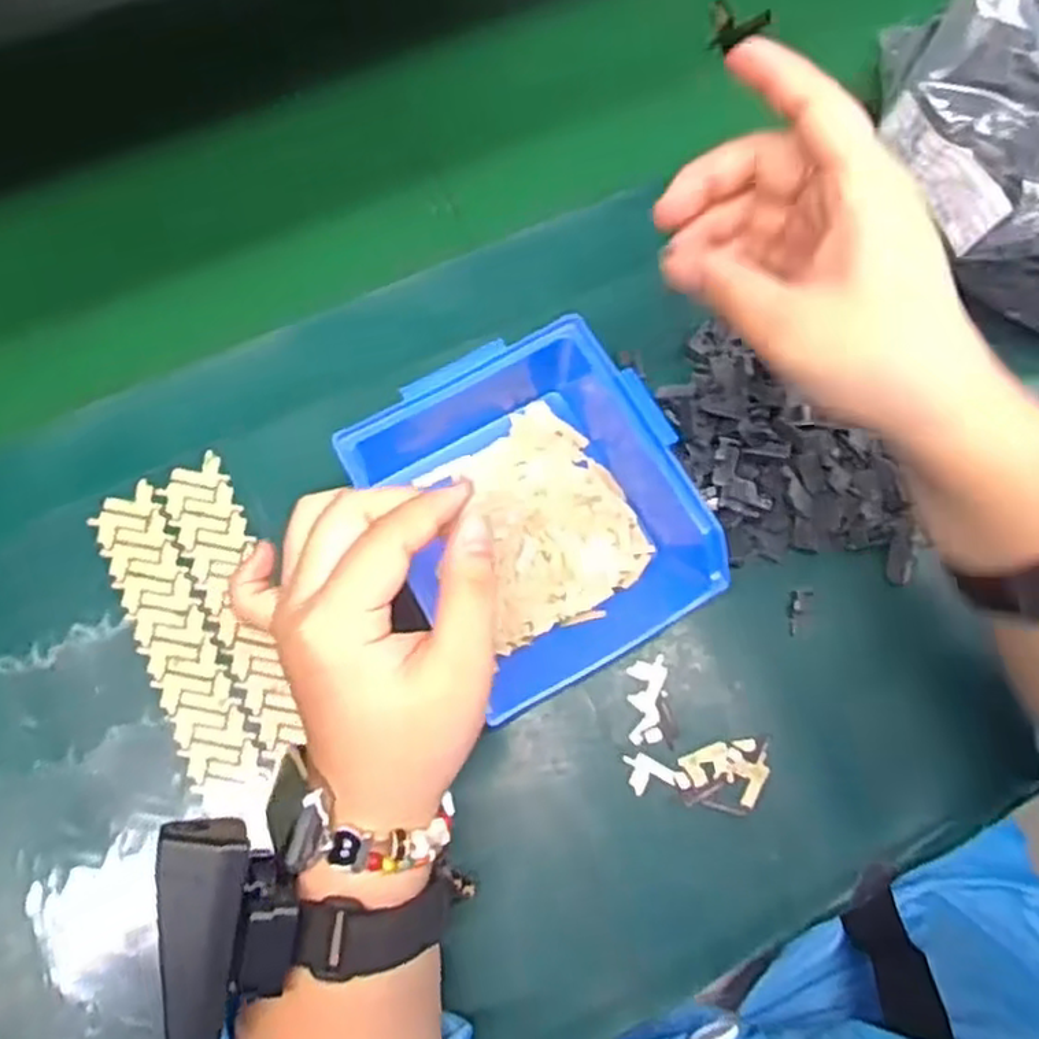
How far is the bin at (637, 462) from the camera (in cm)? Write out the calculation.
Opposite edges: (459, 358), (625, 653)
True span: about 14.8 cm
Apparent span = sqrt((625 - 459)^2 + (653 - 358)^2) = 338 px
Focal length: about 900 px
Depth = focal length * true span / apparent span = 900 * 14.8 / 338 = 39.4 cm
